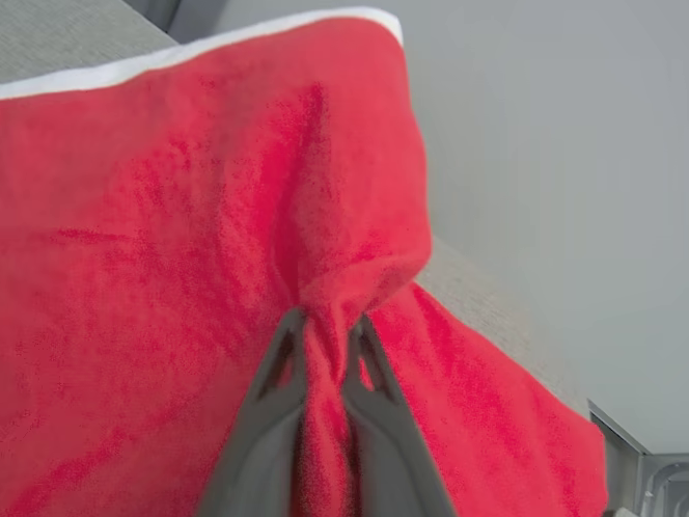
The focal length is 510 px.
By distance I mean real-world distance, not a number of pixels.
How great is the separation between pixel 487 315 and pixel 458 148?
293 millimetres

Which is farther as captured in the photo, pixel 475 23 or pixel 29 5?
pixel 475 23

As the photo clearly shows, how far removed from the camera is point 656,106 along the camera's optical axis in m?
0.471

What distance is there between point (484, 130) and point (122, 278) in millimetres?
464

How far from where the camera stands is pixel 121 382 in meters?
0.150

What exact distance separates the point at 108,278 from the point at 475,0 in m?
0.409

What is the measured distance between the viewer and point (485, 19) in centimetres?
45.9

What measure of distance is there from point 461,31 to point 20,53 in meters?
0.376

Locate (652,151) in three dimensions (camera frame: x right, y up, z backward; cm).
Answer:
(29.7, 10.4, -50.6)

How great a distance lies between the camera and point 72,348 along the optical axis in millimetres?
155

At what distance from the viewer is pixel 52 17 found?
227mm

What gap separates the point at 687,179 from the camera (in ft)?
1.691

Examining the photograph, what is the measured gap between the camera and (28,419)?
14.4 centimetres

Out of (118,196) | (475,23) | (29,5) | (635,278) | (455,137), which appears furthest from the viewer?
(635,278)

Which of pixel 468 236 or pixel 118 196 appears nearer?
pixel 118 196

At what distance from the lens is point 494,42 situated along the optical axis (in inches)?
18.61

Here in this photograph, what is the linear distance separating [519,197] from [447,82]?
16.8cm

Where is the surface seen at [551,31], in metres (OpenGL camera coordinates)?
(0.176, 0.193, -0.450)

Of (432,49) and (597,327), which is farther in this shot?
(597,327)

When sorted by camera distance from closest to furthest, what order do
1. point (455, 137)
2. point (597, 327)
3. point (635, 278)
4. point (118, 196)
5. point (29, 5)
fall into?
1. point (118, 196)
2. point (29, 5)
3. point (455, 137)
4. point (635, 278)
5. point (597, 327)

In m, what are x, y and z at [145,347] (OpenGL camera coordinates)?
(-0.062, -0.027, -0.155)

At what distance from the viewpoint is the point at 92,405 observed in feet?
0.483

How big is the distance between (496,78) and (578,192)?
0.167 m
